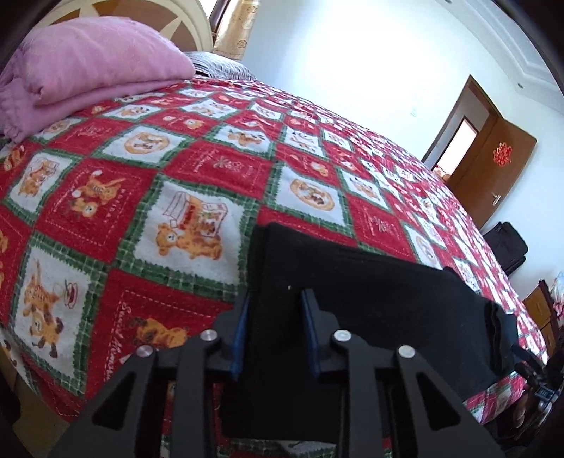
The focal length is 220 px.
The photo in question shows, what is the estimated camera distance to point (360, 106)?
1.86 meters

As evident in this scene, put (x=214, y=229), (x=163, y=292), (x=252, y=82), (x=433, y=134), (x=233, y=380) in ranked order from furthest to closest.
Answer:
(x=433, y=134) > (x=252, y=82) > (x=214, y=229) > (x=163, y=292) > (x=233, y=380)

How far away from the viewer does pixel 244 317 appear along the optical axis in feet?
0.29

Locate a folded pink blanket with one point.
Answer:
(88,67)

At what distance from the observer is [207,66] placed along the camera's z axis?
70.0cm

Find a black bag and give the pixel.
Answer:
(506, 247)

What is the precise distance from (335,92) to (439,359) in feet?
7.91

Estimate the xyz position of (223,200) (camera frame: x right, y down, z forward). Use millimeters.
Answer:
(-42, -32, 169)

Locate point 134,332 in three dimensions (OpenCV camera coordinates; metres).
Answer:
(-0.080, 0.052, 0.095)

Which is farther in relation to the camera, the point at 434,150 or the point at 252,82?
the point at 434,150

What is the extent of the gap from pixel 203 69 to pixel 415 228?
3.270ft

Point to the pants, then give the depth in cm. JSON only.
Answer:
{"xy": [370, 292], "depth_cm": 13.8}

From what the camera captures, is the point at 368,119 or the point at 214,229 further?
the point at 368,119

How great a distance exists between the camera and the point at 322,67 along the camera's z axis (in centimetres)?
163.7

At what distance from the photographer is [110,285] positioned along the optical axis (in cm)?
10.3

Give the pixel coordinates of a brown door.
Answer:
(494, 166)

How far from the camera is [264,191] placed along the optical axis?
7.74 inches

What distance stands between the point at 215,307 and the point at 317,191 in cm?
17.0

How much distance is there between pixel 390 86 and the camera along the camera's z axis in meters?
1.63

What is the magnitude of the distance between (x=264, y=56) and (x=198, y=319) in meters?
2.43

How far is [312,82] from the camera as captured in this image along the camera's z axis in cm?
176.9
